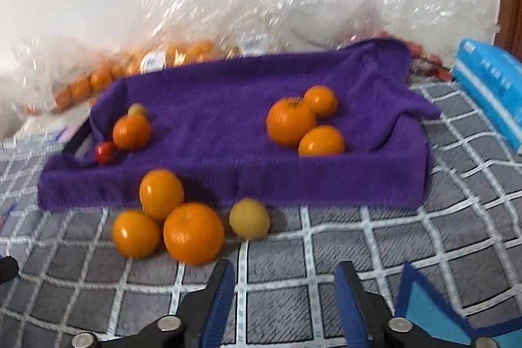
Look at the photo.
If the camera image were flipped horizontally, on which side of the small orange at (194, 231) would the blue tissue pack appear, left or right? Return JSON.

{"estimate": "left"}

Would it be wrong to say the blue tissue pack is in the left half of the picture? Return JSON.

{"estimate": "yes"}

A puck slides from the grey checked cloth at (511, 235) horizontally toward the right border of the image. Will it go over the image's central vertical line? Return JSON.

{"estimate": "no"}

